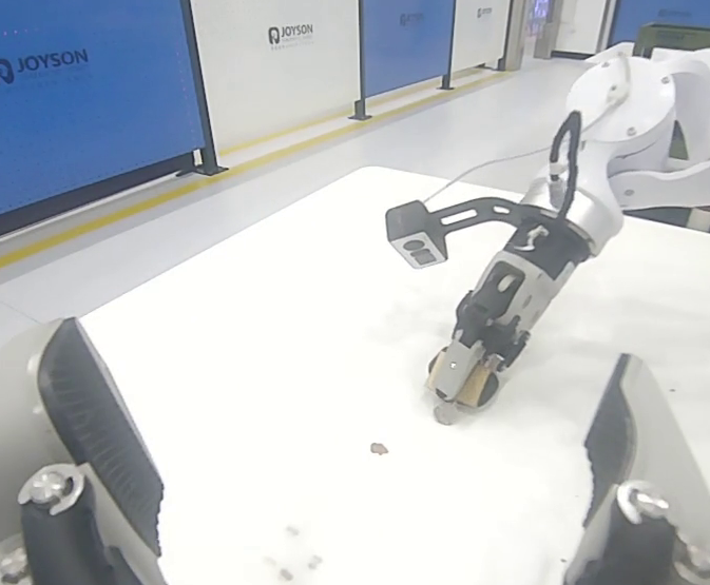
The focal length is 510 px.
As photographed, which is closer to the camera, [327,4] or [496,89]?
[327,4]

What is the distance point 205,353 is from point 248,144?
270.5cm

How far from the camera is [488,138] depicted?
11.010 ft

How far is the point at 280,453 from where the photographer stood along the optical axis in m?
0.364

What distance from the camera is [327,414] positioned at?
1.310ft

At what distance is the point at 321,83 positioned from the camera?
3.303 meters

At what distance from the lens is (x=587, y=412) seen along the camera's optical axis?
15.66 inches

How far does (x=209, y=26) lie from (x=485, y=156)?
1.647 m

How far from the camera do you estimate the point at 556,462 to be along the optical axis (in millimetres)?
356

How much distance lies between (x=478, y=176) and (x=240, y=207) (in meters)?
1.273

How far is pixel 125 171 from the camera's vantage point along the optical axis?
91.77 inches

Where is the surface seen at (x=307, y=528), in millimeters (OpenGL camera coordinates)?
(-31, -150, -311)

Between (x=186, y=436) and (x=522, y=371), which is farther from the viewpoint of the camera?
(x=522, y=371)

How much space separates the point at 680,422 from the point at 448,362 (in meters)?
0.199

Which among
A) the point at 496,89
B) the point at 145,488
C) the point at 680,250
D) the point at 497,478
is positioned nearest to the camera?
the point at 145,488

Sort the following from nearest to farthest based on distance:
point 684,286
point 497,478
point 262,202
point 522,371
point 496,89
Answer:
point 497,478 → point 522,371 → point 684,286 → point 262,202 → point 496,89

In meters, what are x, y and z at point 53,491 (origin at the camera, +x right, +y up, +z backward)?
(-0.045, -0.030, -0.074)

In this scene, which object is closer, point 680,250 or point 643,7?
point 680,250

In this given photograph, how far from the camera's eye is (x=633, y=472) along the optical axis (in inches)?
3.40

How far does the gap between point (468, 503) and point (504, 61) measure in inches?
217.86

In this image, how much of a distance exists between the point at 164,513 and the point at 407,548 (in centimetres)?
15.9

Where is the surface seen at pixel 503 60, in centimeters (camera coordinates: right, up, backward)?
(148.1, 230.8, -508.9)

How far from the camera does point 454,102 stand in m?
4.160
